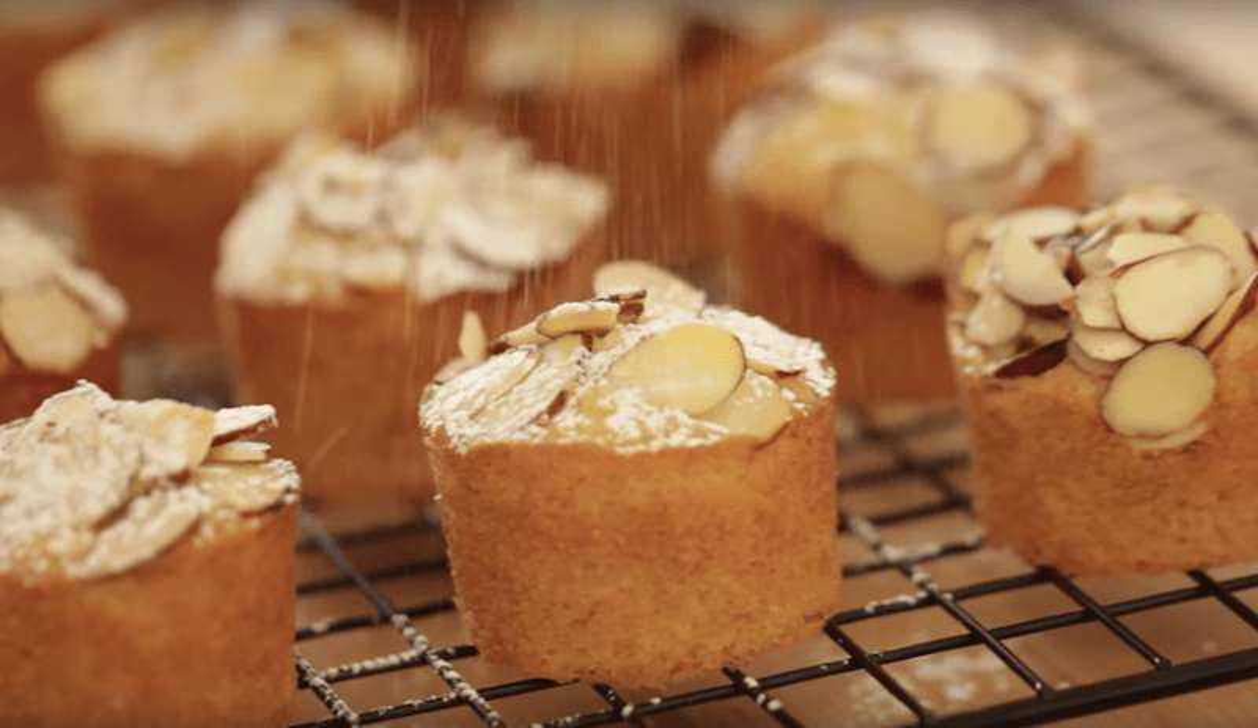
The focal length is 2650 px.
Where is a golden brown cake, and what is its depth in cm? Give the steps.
Location: (637, 486)
Edges: (436, 477), (832, 496)
Span in the image = √((832 − 436)² + (496 − 477)²) = 396 px
True span ≈ 5.3 cm
Depth = focal length × true span ÷ span in the image = 2650 × 5.3 ÷ 396 = 35.5 cm
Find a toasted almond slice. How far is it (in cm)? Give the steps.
Location: (683, 367)
Edges: (607, 375), (746, 360)
Span in the image = √((746 − 607)² + (375 − 360)²) = 140 px
True span ≈ 1.9 cm
Depth = focal length × true span ÷ span in the image = 2650 × 1.9 ÷ 140 = 36.0 cm
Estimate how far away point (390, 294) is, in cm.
43.4
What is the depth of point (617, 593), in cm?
35.6
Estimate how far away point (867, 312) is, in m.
0.47
